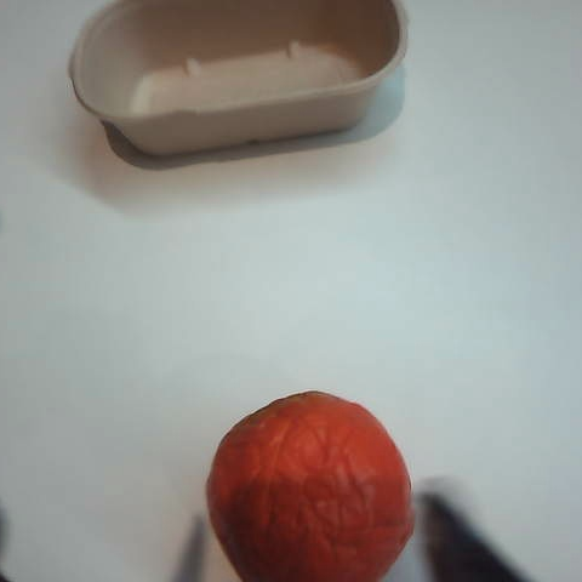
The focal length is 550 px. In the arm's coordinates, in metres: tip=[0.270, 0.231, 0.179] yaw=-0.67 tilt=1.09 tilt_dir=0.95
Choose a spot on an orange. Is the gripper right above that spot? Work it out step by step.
Orange: at (311, 485)
Spot straight below the gripper: (267, 557)
Offset right in the picture ≈ 0.015 m
Offset up in the picture ≈ 0.020 m
Picture right, in the arm's axes = (cos(yaw), sin(yaw)) = (cos(-0.67), sin(-0.67)) = (0.784, -0.621)
Picture up, in the arm's axes = (-sin(yaw), cos(yaw)) = (0.621, 0.784)
Move = offset right × picture right + offset up × picture up = 0.015 × (0.784, -0.621) + 0.020 × (0.621, 0.784) = (0.024, 0.006) m
New position = tip + move = (0.270, 0.231) + (0.024, 0.006) = (0.294, 0.237) m
Distance to move = √(0.024² + 0.006²) = 0.025 m
Lined up (within 0.02 m)? 0.025 ≥ 0.02, so no
